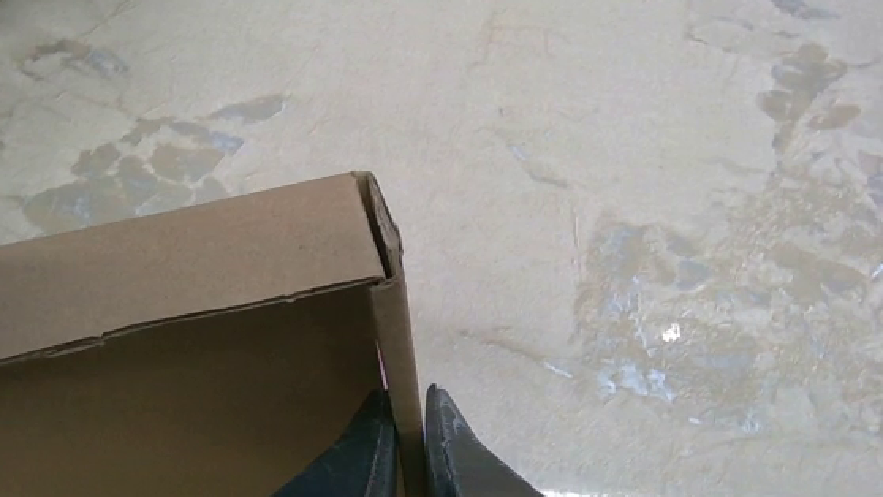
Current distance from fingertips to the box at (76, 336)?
Distance is 78 millimetres.
